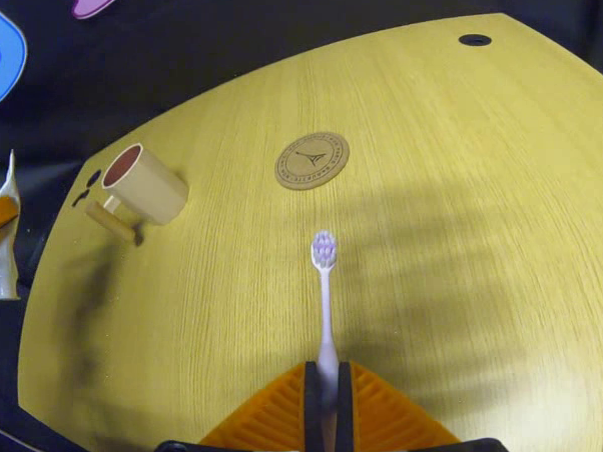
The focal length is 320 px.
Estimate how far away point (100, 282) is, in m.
0.427
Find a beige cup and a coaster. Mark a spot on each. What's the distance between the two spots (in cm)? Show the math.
Beige cup: pixel (144, 183), depth ≈ 36.7 cm
Coaster: pixel (312, 159), depth ≈ 38.1 cm
Offset in the image plane ≈ 21.6 cm
Depth offset = 38.1 − 36.7 = 1.4 cm
Total distance = √(offset in the image plane² + depth offset²) = √(21.6² + 1.4²) = 21.6 cm
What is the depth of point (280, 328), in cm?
27.6
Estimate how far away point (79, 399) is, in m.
0.319
